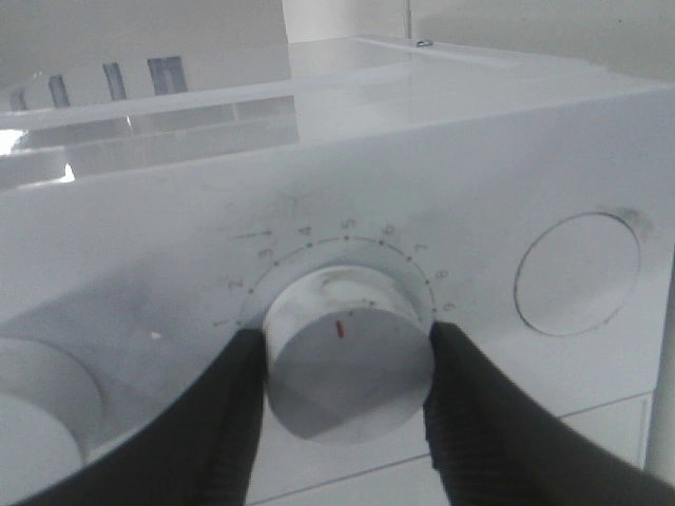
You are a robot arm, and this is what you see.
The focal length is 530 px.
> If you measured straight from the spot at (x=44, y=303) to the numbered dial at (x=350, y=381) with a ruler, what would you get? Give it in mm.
Roughly 64 millimeters.
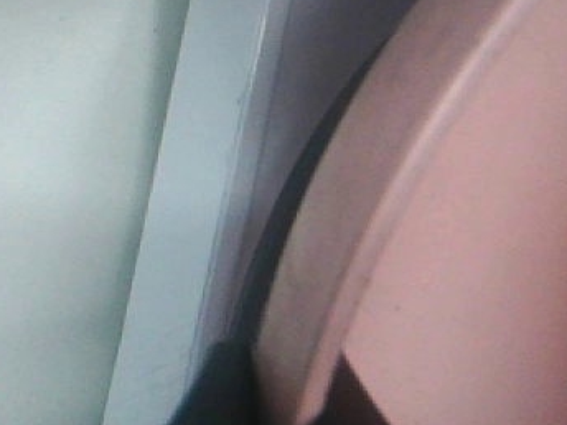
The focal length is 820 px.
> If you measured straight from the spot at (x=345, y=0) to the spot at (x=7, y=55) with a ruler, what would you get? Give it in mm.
Roughly 80 millimeters.
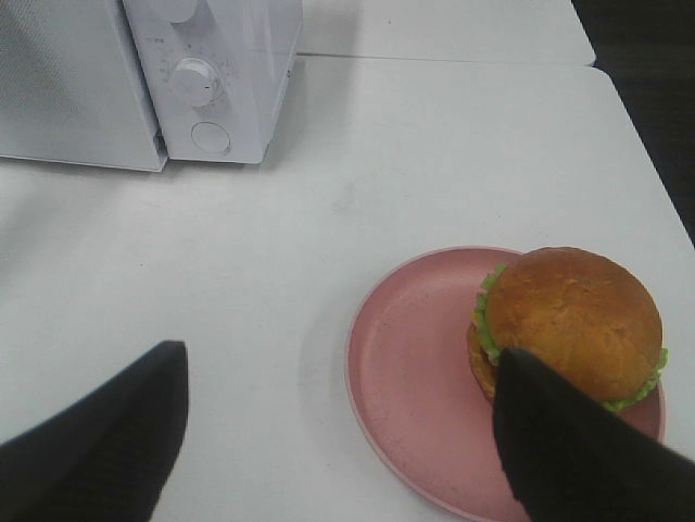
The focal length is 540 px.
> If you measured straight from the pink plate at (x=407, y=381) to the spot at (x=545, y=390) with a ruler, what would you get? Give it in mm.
Roughly 284 millimeters.
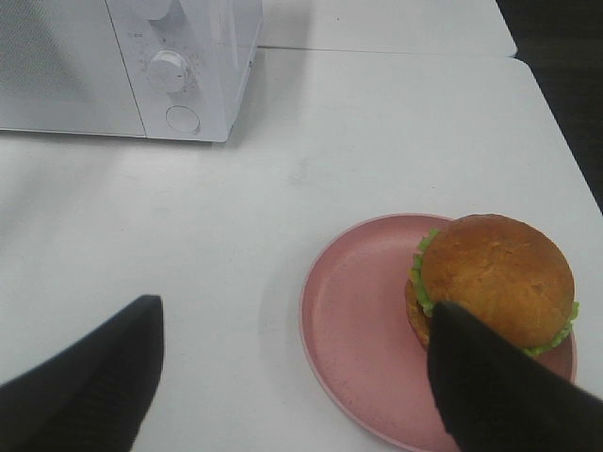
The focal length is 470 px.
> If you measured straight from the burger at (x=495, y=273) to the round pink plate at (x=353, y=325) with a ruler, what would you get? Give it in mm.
Roughly 133 millimeters.
